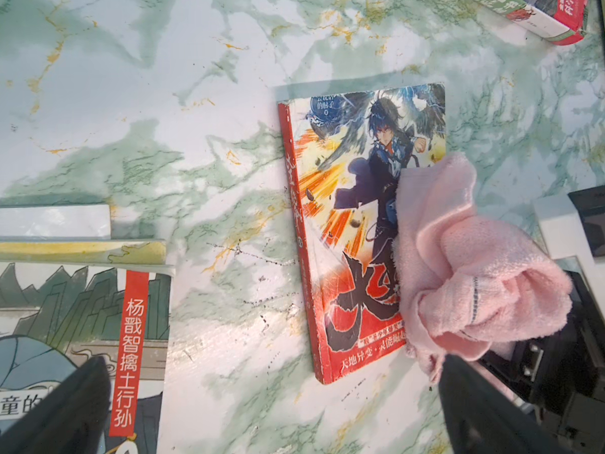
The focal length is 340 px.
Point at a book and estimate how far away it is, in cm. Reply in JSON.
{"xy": [360, 135], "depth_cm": 26.9}
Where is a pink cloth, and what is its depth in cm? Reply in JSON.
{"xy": [485, 291], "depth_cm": 20.8}
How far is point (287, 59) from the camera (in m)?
0.25
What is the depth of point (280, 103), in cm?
24.8
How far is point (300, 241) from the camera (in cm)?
25.1
